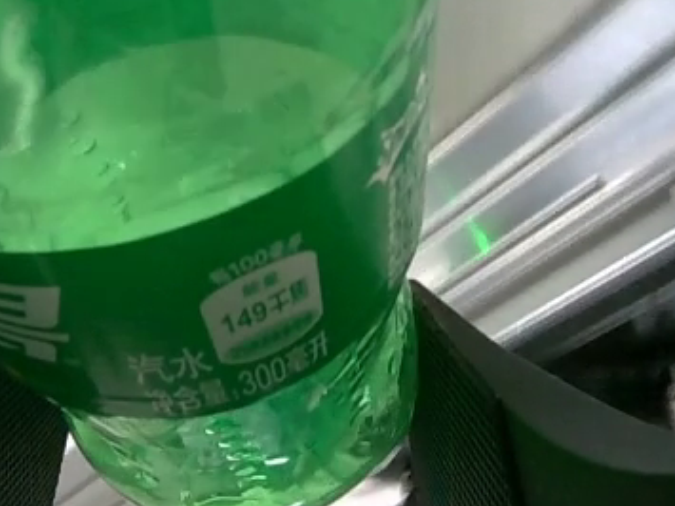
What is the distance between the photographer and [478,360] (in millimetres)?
104

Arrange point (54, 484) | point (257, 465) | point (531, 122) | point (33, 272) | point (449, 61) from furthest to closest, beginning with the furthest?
point (531, 122), point (449, 61), point (54, 484), point (257, 465), point (33, 272)

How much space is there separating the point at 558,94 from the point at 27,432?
0.157 meters

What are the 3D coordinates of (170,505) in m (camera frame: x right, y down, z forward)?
(-0.023, 0.035, 0.104)

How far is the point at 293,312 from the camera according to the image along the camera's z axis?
0.078 meters

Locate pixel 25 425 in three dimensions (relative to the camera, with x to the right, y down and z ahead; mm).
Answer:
(-46, 26, 109)

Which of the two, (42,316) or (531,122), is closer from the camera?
(42,316)

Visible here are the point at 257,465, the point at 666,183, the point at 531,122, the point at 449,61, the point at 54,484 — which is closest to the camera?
the point at 257,465

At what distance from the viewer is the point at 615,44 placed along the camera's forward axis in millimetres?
191

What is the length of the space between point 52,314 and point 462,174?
16.8 cm

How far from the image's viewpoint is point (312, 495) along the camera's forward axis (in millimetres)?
110

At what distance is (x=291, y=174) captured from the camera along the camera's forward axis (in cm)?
6.6

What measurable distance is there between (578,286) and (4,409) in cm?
20.6

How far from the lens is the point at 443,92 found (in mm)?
170

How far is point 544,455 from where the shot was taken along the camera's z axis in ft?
0.240

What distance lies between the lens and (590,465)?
6.4cm

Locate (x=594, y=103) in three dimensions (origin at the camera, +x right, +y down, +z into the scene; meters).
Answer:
(0.070, -0.041, 0.208)

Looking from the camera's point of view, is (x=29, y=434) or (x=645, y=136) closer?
(x=29, y=434)

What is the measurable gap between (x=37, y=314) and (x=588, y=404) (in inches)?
2.48

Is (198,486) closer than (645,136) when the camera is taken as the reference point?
Yes

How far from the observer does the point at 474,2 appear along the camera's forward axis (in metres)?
0.151

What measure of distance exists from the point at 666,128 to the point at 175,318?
0.621ft

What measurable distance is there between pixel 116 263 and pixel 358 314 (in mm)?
31
